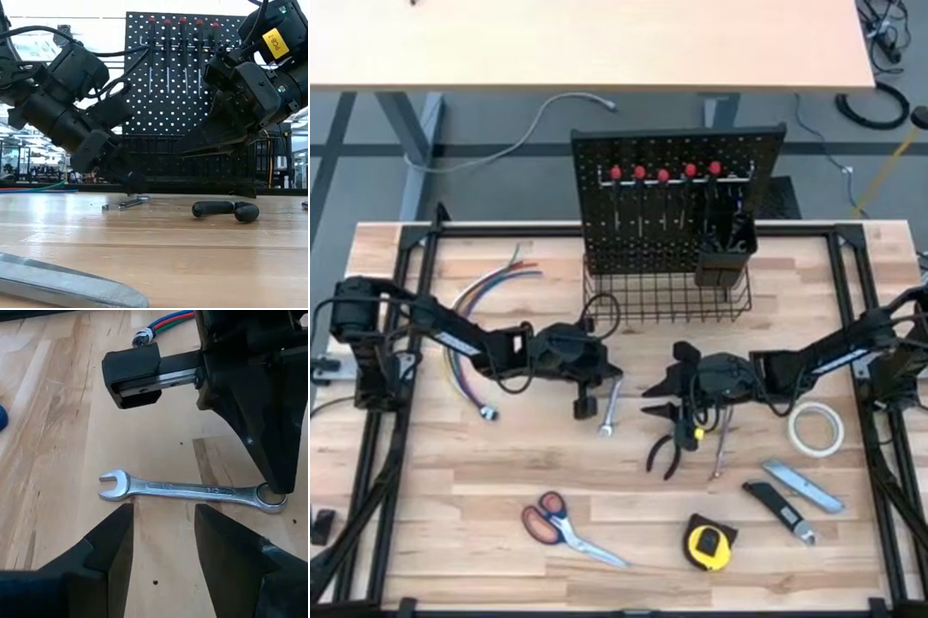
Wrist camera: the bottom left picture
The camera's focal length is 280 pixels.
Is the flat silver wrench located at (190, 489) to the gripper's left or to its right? Right.
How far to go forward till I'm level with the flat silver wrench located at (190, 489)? 0.082 meters.
